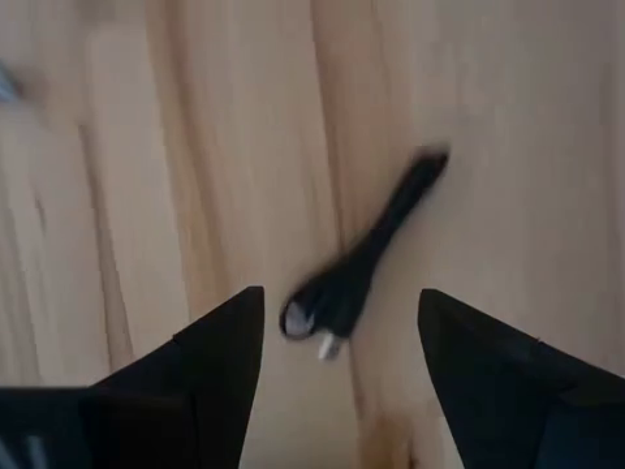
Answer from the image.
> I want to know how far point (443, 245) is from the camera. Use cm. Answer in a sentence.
In camera coordinates, point (443, 245) has a depth of 22.8 cm.
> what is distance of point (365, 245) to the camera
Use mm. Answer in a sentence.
The z-distance from the camera to point (365, 245) is 224 mm.
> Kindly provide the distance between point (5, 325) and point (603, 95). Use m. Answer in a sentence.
The direct distance between point (5, 325) and point (603, 95) works out to 0.378 m.
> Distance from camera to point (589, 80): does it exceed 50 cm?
No.
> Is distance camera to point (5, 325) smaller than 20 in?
Yes.
